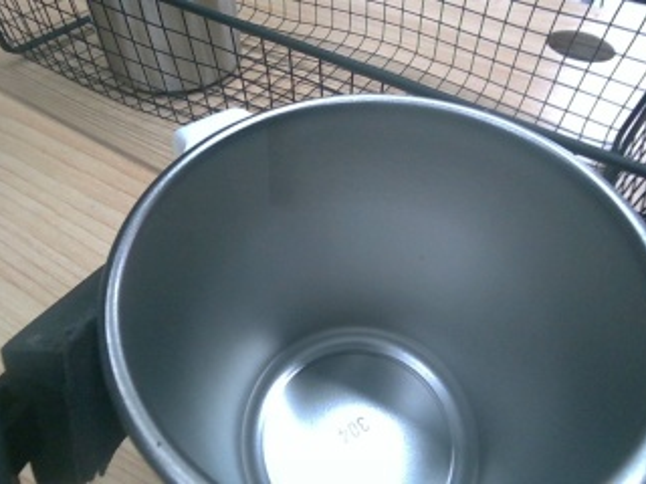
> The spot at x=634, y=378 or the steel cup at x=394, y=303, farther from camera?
The steel cup at x=394, y=303
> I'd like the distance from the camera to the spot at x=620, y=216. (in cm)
7.1 cm
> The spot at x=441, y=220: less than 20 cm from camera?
Yes
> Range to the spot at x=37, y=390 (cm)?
6.1 cm
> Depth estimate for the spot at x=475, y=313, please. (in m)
0.100 m
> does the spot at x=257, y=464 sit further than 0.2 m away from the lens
No
